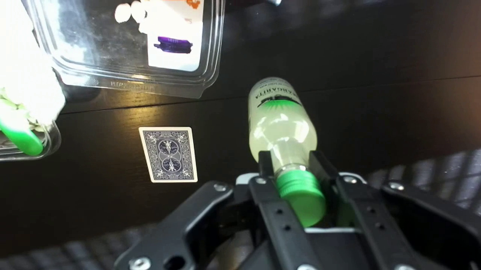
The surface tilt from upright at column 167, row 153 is 89°.
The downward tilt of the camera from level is 56°.
